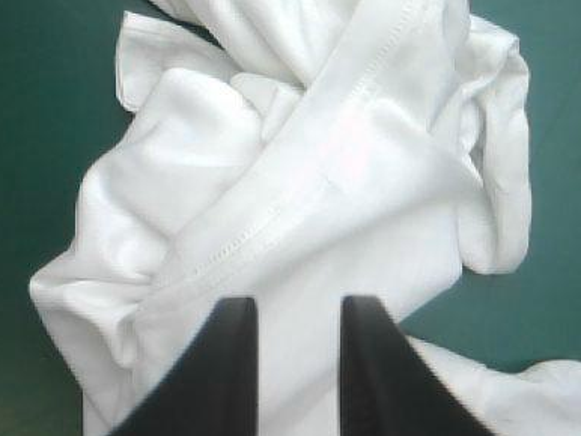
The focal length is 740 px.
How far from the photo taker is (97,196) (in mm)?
295

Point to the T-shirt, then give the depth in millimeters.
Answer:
[319, 101], 267 millimeters

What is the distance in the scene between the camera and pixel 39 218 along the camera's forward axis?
0.326 metres

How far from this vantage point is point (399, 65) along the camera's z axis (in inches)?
10.65

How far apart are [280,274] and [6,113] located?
15.0 centimetres

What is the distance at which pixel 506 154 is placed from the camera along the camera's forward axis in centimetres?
31.8

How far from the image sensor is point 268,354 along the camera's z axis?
0.273 metres

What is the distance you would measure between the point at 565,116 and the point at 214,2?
16.3 centimetres

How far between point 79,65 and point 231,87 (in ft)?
0.248

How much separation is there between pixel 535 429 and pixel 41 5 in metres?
0.283

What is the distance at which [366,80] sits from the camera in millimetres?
270

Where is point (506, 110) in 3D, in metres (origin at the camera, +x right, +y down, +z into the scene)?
(0.093, -0.047, 0.319)

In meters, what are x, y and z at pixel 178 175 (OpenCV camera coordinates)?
(-0.043, -0.016, 0.283)

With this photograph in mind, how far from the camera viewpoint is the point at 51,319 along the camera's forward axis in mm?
302

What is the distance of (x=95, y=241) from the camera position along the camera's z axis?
0.960 feet
